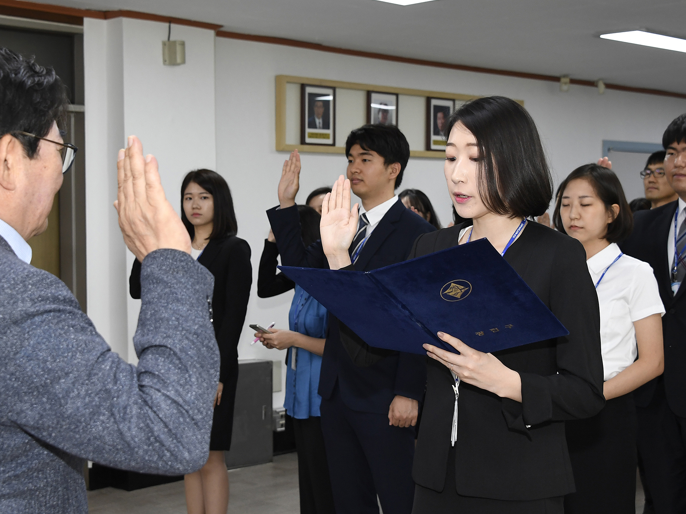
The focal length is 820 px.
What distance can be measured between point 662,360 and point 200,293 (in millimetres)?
1968

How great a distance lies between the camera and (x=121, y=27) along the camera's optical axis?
16.6 feet

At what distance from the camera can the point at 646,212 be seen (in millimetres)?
3430

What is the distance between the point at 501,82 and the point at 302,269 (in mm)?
6239

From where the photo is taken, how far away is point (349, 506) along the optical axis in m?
3.05

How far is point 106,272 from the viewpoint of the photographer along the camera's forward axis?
5213 mm

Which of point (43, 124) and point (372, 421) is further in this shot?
point (372, 421)

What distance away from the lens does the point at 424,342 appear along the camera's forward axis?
1.64m

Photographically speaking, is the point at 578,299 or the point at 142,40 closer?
the point at 578,299

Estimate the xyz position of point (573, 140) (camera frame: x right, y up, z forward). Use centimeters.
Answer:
(226, 113, 801)

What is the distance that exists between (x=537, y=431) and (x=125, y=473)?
390 centimetres

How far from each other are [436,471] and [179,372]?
0.88 metres

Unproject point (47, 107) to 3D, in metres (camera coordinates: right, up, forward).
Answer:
(-0.41, 0.21, 1.15)

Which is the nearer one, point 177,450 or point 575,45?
point 177,450

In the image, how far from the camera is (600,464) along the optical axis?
2.61 m

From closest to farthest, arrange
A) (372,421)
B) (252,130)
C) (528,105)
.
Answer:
(372,421)
(252,130)
(528,105)

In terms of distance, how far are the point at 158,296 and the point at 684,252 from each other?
2583mm

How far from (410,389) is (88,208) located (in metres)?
3.18

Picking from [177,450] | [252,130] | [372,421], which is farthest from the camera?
[252,130]

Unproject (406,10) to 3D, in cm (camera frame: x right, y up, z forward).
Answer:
(39, 152, 506)

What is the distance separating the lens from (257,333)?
11.9ft

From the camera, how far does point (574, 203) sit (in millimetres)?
2775

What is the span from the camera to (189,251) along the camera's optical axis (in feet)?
3.69
